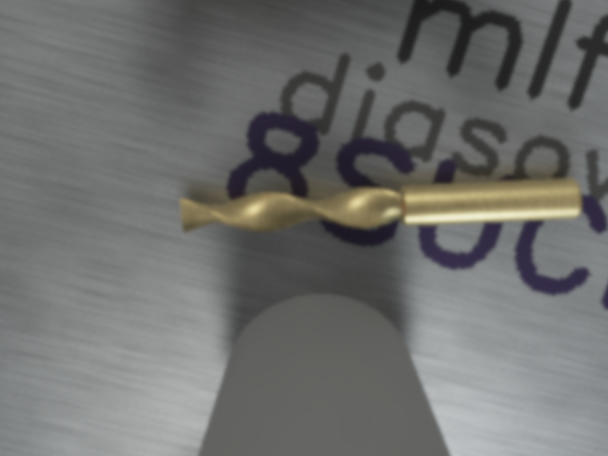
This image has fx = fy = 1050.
What distance is the spot at (401, 33) from the camera at?
A: 0.114 metres
B: 0.227 metres
B: 0.227 metres
closer to camera: the spot at (481, 455) or the spot at (353, 331)?
A: the spot at (481, 455)
B: the spot at (353, 331)
B: the spot at (353, 331)
Distance of the spot at (353, 331) relative to the spot at (281, 53)?
A: 0.130 metres
B: 0.091 metres
C: 0.187 metres
D: 0.063 metres
D: 0.063 metres
Is the gap between the camera and the spot at (281, 53) smaller than 0.51 metres?
A: No
B: Yes
B: Yes
What's the distance from my viewpoint to the spot at (379, 131)?
A: 0.093 metres
B: 0.375 metres
C: 0.236 metres
D: 0.148 metres
C: 0.236 metres
